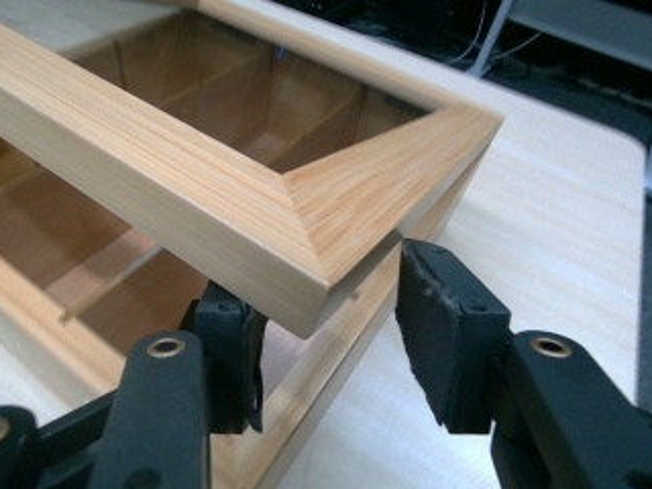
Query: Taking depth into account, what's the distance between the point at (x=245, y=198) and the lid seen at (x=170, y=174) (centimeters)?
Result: 1.6 cm.
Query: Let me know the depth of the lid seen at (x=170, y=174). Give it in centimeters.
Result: 8.8 cm.
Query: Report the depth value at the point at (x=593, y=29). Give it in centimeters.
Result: 167.0 cm.
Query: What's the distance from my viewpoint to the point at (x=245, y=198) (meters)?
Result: 0.088 m.
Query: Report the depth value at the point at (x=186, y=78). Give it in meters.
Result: 0.323 m.
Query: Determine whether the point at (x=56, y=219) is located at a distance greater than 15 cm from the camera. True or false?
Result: True.
